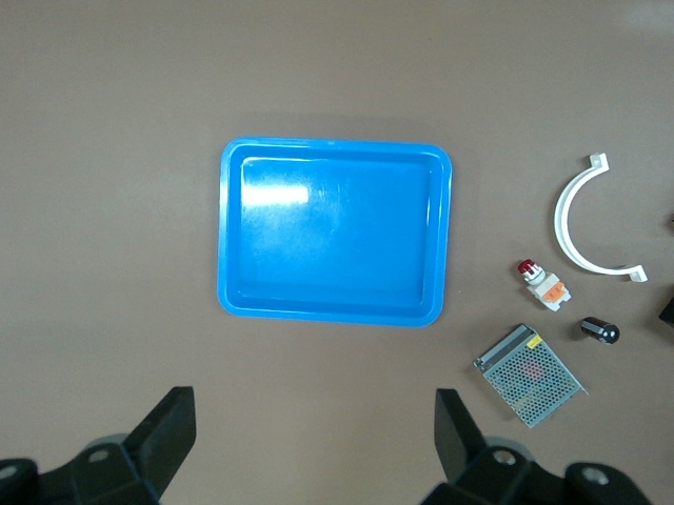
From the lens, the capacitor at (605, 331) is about 22 in away.
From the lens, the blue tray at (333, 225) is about 24 in away.
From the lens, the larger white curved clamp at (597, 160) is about 23 in away.
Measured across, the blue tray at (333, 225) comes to 13 in.
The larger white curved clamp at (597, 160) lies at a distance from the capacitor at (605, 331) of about 10 in.
